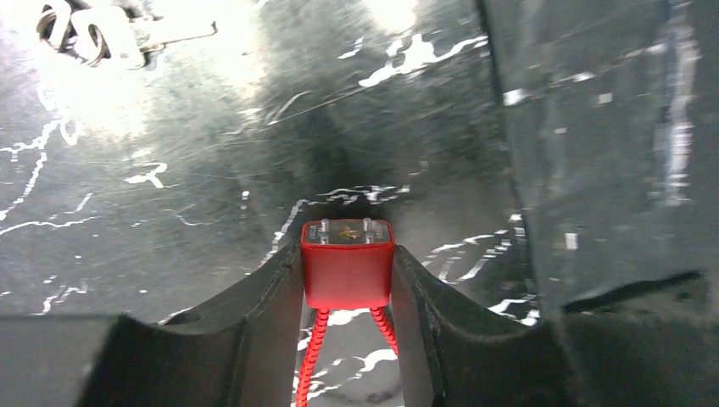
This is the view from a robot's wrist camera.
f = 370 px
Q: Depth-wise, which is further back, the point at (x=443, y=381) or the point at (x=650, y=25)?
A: point at (x=650, y=25)
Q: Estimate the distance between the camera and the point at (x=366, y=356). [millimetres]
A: 184
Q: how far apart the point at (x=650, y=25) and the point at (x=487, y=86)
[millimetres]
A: 61
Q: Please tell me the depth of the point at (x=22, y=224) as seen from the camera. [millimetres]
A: 141
